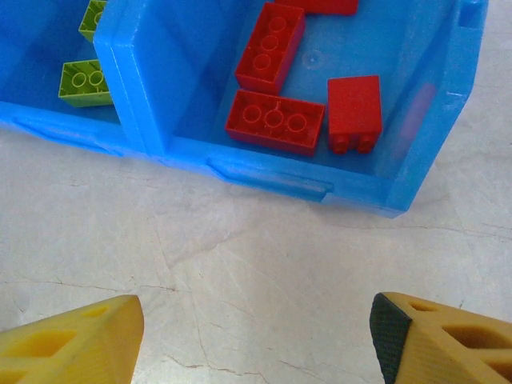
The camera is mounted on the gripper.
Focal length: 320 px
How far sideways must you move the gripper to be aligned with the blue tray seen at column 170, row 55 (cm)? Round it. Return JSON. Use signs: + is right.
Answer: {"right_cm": -5}
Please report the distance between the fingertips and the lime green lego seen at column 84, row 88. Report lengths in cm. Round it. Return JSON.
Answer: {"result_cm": 25}
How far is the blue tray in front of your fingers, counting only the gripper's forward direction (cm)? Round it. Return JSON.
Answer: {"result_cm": 12}
